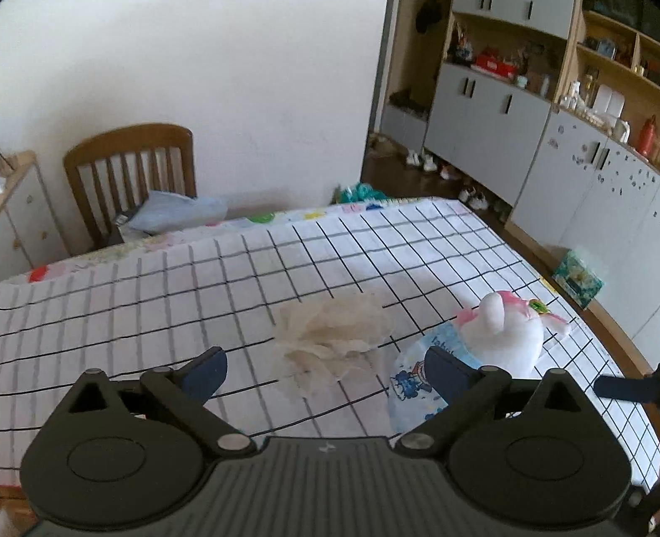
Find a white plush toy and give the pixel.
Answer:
(509, 331)

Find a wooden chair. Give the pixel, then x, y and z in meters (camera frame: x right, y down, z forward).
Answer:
[129,176], at (-0.649, -0.302, 0.832)

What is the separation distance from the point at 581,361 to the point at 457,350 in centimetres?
24.4

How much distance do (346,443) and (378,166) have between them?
2633mm

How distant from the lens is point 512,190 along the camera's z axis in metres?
1.86

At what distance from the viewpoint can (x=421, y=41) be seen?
227.6 cm

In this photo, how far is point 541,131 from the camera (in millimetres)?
1508

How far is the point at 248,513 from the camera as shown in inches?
1.53

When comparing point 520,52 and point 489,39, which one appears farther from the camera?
point 489,39

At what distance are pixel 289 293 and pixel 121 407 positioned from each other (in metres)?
0.31

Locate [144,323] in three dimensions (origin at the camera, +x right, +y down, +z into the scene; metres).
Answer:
(-0.211, 0.062, 0.308)

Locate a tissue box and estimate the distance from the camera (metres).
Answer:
(578, 281), 1.469 metres

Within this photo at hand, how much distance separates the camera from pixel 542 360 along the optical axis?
0.32 metres

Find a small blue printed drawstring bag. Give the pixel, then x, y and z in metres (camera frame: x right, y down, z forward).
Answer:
[413,385], at (0.083, 0.116, 0.288)

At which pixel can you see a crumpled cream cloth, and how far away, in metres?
(330,327), 0.284 metres

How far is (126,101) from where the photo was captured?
719 millimetres

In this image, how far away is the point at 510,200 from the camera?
1911 mm

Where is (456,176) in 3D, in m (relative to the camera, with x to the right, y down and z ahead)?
(1.064, -0.778, 2.399)

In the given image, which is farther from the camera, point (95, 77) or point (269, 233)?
point (95, 77)

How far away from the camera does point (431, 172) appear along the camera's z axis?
2.53 metres

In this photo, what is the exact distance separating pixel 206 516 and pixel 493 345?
0.28 metres

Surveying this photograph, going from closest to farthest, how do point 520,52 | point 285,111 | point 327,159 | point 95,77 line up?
point 95,77, point 285,111, point 327,159, point 520,52
